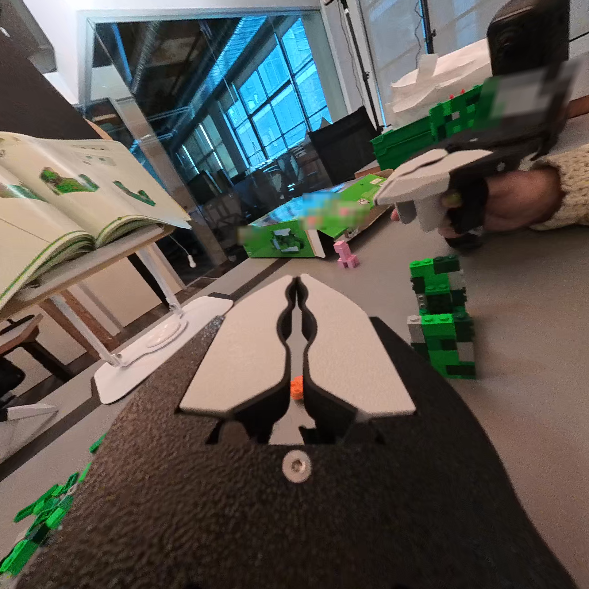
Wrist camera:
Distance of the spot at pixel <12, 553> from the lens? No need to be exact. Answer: Around 7 in.
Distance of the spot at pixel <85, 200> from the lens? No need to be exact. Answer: Around 12 in.
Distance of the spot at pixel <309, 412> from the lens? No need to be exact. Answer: Around 3 in.
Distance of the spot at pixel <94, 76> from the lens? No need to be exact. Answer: Around 103 in.
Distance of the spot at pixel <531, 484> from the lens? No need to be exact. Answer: Around 4 in.
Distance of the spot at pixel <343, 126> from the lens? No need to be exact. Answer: Around 60 in.
